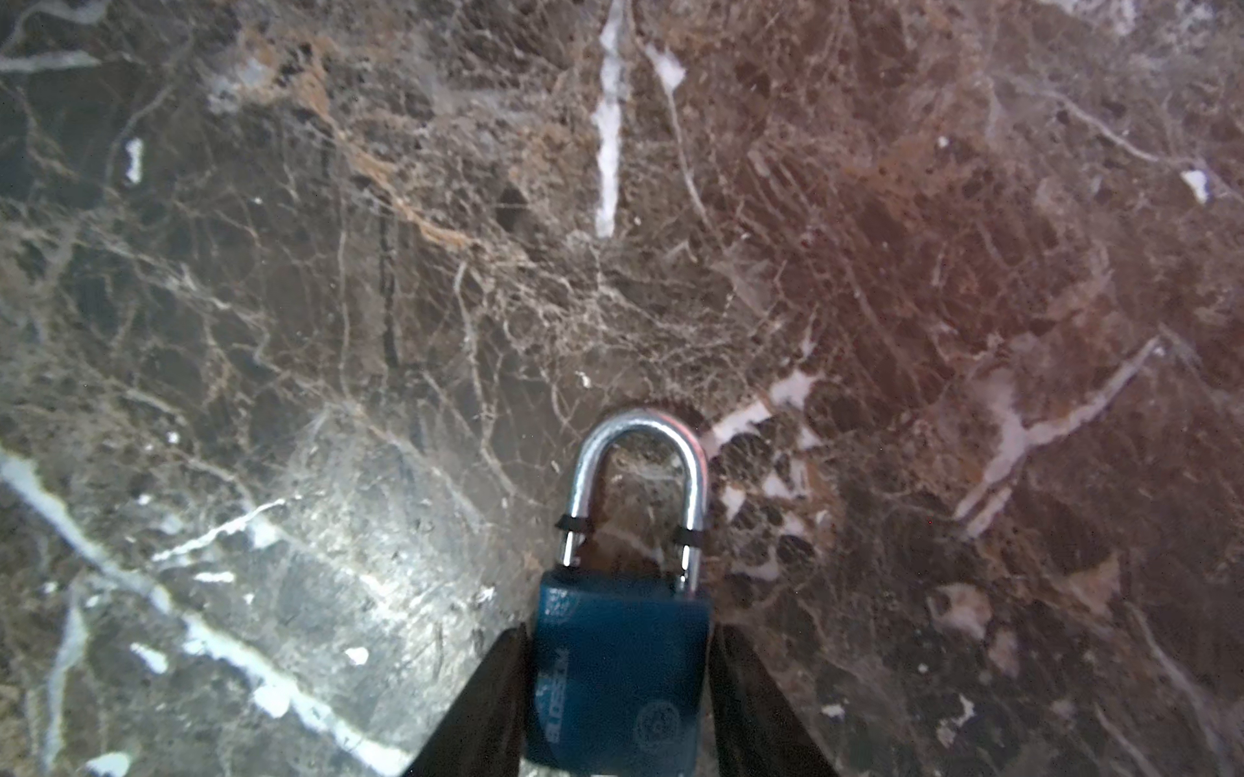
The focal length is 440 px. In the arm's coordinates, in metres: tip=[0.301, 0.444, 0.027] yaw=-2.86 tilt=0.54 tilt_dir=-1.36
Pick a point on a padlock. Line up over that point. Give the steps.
Padlock: pixel (620, 678)
Going straight down, the gripper lands at: (611, 652)
Gap right in the image ~ 0.002 m
Gap up in the image ~ -0.002 m
Image right, in the arm's axes = (cos(yaw), sin(yaw)) = (cos(-2.86), sin(-2.86)) = (-0.961, -0.278)
Image up, in the arm's axes = (-sin(yaw), cos(yaw)) = (0.278, -0.961)
Move = gap right * image right + gap up * image up = 0.002 * (-0.961, -0.278) + (-0.002) * (0.278, -0.961) = (-0.002, 0.001) m
Goal = tip + move = (0.301, 0.444) + (-0.002, 0.001) = (0.299, 0.445) m
Length of the move = sqrt((-0.002)**2 + 0.001**2) = 0.002 m
Lined up to begin with (within 0.02 m)? 0.002 < 0.02, so yes
